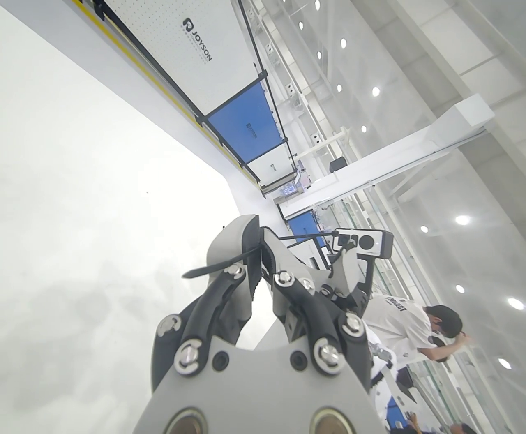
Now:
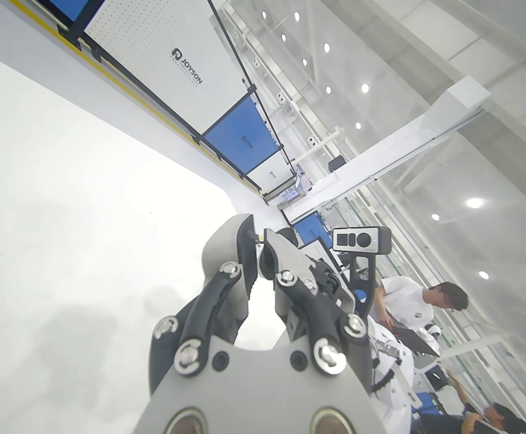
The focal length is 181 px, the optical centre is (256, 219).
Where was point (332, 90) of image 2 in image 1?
[343, 88]
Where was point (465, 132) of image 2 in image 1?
[465, 150]
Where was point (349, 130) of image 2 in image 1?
[354, 132]
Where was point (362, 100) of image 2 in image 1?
[371, 103]
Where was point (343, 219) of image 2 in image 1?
[336, 221]
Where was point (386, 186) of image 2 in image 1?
[382, 193]
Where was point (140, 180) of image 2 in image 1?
[140, 155]
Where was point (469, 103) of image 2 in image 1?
[473, 122]
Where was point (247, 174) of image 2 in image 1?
[248, 163]
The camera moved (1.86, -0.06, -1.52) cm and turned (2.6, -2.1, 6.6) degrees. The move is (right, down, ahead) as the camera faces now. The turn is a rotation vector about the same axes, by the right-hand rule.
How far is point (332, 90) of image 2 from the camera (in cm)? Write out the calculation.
Same point in image 1: (343, 88)
Lens distortion: small
With the camera's turn undone = (343, 88) rotated by (-2.6, 2.1, -6.6) degrees = (333, 89)
Disparity in x = 333 - 332 = 1 px, too small to triangulate
Estimated depth: about 430.4 cm
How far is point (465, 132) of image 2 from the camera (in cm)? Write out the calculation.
Same point in image 1: (465, 150)
Lens distortion: small
With the camera's turn undone = (465, 150) rotated by (-2.6, 2.1, -6.6) degrees = (468, 132)
Disparity in x = 468 - 465 = 3 px, too small to triangulate
Estimated depth: about 256.5 cm
